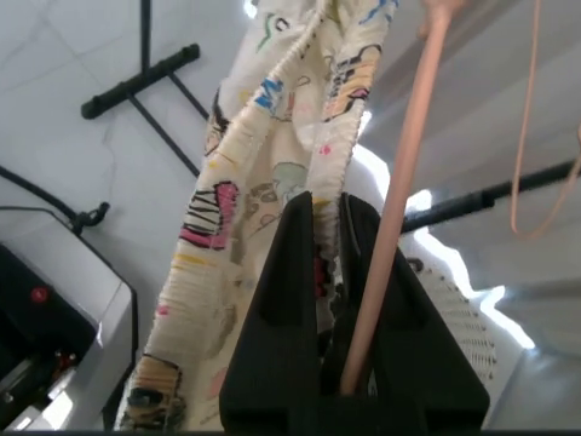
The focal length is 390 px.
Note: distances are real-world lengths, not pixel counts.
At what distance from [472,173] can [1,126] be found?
126.1cm

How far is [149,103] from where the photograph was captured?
1137mm

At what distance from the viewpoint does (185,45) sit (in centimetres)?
120.3

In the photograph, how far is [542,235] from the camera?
3.507 ft

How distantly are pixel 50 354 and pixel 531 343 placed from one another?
152.1cm

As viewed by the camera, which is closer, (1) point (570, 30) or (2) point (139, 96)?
(1) point (570, 30)

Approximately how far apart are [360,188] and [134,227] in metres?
0.719

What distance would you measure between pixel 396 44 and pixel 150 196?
0.784m

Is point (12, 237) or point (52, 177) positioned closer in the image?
point (12, 237)

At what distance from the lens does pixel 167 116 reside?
3.764 feet

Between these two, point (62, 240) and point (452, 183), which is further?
point (452, 183)

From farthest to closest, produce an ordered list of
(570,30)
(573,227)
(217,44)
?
(217,44)
(573,227)
(570,30)

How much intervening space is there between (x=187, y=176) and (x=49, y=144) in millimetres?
361

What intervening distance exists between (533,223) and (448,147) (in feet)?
1.026

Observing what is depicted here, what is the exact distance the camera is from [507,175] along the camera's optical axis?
1009mm

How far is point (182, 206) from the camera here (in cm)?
112.1

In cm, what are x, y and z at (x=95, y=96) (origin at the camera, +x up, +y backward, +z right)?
(33.9, -108.3, -54.2)

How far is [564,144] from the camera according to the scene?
0.874 metres

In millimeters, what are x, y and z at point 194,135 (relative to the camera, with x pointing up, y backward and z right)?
(247, -1163, -285)

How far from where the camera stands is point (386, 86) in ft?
3.694

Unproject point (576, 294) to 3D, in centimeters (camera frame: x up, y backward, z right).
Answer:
(-22.6, -112.6, 84.4)

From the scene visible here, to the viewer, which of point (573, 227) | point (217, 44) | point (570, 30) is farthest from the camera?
point (217, 44)

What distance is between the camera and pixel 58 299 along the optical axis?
75.3 cm
